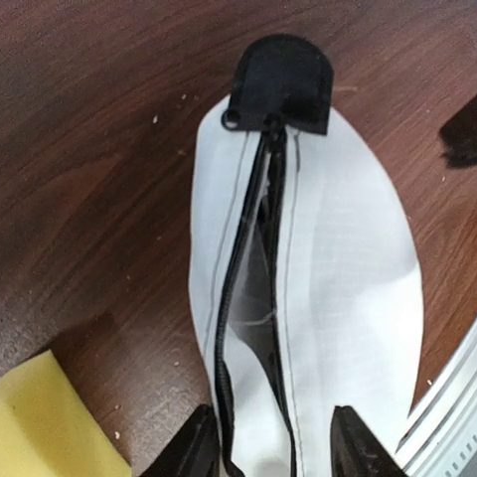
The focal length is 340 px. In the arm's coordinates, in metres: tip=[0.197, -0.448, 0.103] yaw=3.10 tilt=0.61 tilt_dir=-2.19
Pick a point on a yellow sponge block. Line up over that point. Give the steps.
Yellow sponge block: at (28, 427)
Going straight down, the gripper lands at: (216, 354)
Offset right in the image ≈ -0.089 m
Offset up in the image ≈ -0.017 m
Image right, in the arm's axes = (cos(yaw), sin(yaw)) = (cos(3.10), sin(3.10)) = (-0.999, 0.042)
Image up, in the arm's axes = (-sin(yaw), cos(yaw)) = (-0.042, -0.999)
Move = offset right · image right + offset up · image up = -0.089 · (-0.999, 0.042) + (-0.017) · (-0.042, -0.999) = (0.090, 0.013) m
New position = tip + move = (0.197, -0.448) + (0.090, 0.013) = (0.287, -0.435) m
Length of the move = √(0.090² + 0.013²) = 0.091 m
Lined up to begin with (within 0.02 m)? 0.091 ≥ 0.02, so no
